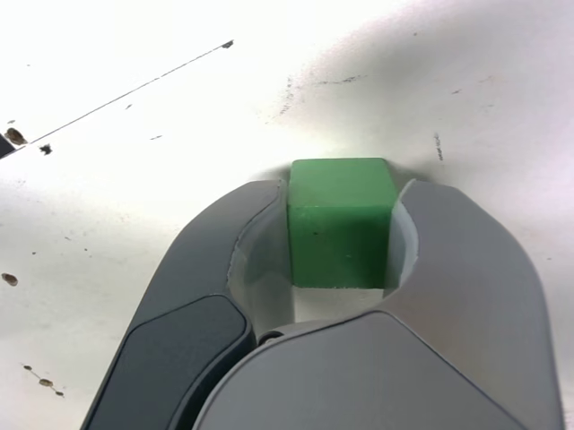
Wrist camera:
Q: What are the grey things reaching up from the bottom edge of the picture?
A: Your gripper's fingers
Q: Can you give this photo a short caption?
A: Gripper around a green cube
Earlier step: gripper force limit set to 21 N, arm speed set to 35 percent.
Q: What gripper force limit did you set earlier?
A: 21 N
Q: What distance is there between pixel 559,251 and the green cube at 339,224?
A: 12.8 cm.
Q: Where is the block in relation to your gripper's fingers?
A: The block is between the two gripper fingers, near their tips.
